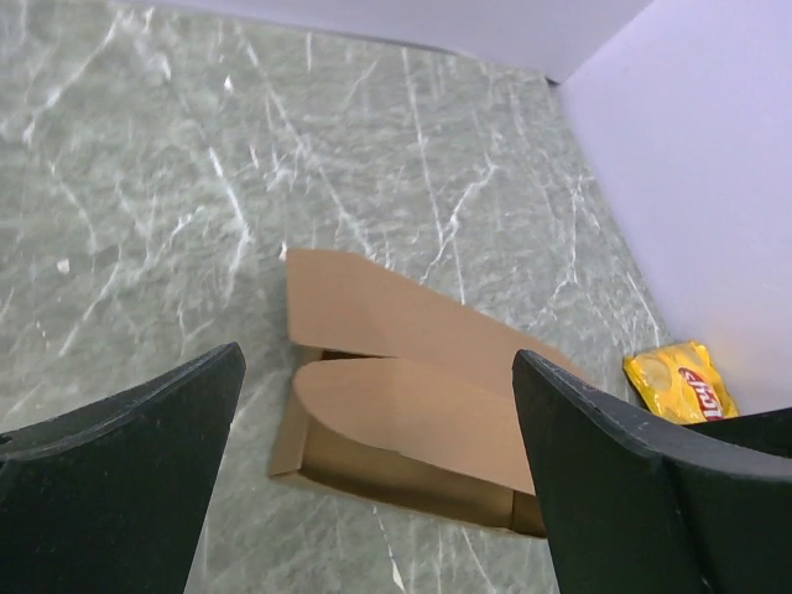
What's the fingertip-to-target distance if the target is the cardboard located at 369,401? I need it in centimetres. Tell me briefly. The gap between the jaw tips and the cardboard located at 369,401 is about 9.8 centimetres.
